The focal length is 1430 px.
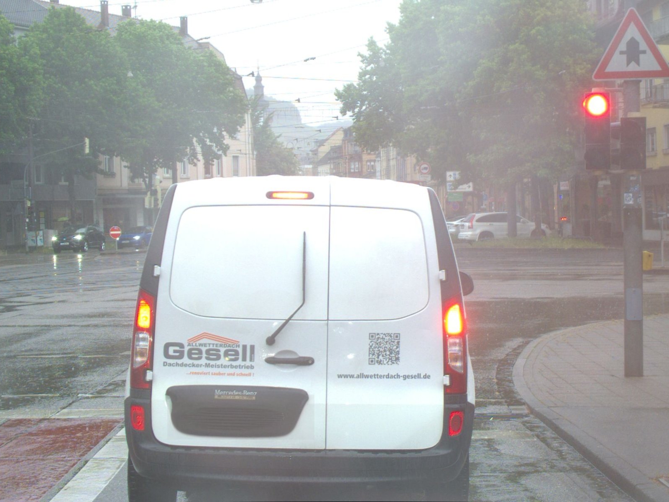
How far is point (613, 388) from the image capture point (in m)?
14.1

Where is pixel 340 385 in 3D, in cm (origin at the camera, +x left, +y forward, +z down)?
(-3, 689, 64)

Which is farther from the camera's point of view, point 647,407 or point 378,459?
point 647,407

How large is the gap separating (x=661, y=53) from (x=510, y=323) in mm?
8586

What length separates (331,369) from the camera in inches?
269

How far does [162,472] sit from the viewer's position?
6.80m

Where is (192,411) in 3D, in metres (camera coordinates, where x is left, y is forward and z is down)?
(0.67, 6.74, 0.75)

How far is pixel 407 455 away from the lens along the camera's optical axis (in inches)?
269

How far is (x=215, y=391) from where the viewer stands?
270 inches

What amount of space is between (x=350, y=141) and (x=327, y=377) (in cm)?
113

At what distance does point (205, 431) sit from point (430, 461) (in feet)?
3.57

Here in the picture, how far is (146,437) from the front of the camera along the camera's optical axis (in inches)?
267

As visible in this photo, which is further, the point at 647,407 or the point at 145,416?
the point at 647,407

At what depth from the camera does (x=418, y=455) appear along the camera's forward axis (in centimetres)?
683

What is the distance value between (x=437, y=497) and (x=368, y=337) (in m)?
0.82

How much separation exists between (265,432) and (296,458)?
19 centimetres

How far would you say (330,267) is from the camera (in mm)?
6850

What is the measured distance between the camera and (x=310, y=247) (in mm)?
6873

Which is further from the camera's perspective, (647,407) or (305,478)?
(647,407)

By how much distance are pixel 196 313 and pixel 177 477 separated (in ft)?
2.56

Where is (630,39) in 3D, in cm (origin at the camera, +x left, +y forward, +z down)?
(-303, 1466, -216)
